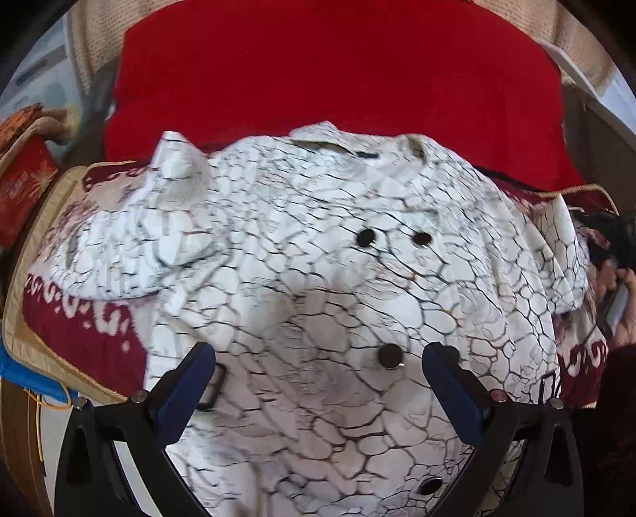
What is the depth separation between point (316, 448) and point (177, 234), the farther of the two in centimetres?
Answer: Just about 5.8 centimeters.
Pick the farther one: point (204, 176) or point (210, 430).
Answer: The more distant is point (204, 176).
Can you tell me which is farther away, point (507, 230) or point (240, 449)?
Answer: Point (507, 230), it's more distant.
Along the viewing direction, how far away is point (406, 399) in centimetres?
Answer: Estimated at 16.5 centimeters.
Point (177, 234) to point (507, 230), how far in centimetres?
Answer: Around 38.6 centimeters.
